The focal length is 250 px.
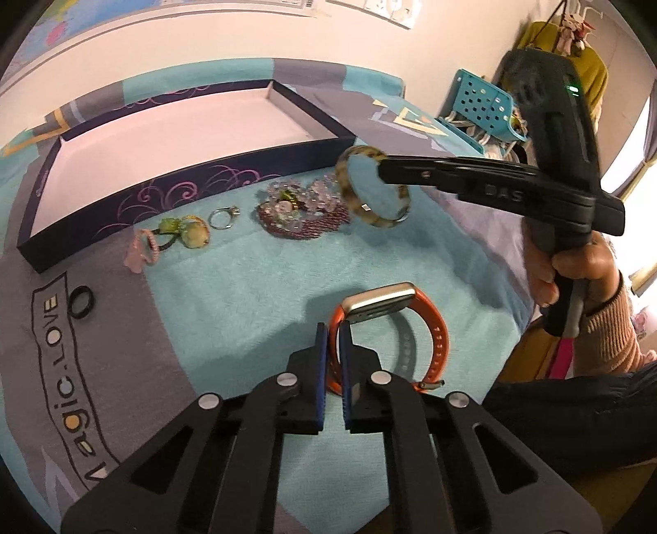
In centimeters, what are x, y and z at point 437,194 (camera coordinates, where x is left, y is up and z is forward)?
(-11.5, 7.5, 24.8)

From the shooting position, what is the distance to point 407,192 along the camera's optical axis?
0.18 meters

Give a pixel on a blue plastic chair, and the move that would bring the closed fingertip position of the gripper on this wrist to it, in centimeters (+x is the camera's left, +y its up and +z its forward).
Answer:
[480,107], offset (-50.7, 56.9, 48.9)

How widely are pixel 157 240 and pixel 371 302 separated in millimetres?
138

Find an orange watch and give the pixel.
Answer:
(435, 328)

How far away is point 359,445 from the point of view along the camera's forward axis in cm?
10.3

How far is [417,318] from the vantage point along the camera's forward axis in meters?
0.16

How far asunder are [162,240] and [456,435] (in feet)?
0.58

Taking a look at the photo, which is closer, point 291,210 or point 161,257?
point 161,257

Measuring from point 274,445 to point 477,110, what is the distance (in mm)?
969

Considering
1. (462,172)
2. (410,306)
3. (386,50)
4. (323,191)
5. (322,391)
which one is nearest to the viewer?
(322,391)

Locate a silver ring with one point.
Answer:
[223,217]

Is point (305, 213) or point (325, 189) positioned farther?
point (325, 189)

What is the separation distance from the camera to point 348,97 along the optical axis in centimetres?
36.2

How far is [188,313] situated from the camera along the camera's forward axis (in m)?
0.12

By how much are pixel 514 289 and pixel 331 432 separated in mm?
210

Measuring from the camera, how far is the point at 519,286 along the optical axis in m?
0.20

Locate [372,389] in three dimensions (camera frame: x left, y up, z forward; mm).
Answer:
(-13, -38, 70)

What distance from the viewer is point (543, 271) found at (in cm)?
13.4

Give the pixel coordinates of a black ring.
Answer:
(82, 300)

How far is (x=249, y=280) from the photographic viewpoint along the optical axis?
14.0 cm
